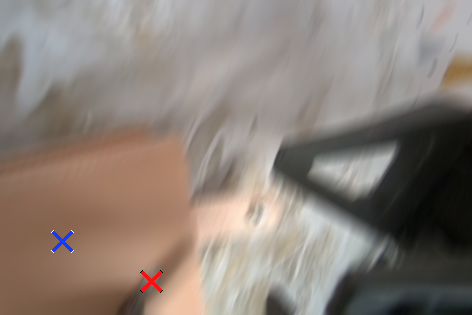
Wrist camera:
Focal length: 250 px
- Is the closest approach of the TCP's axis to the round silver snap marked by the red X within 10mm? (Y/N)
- N
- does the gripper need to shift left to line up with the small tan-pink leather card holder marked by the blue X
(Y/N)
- Y
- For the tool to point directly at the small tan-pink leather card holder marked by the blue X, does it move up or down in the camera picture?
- Up
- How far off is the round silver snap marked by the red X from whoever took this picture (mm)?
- 100mm
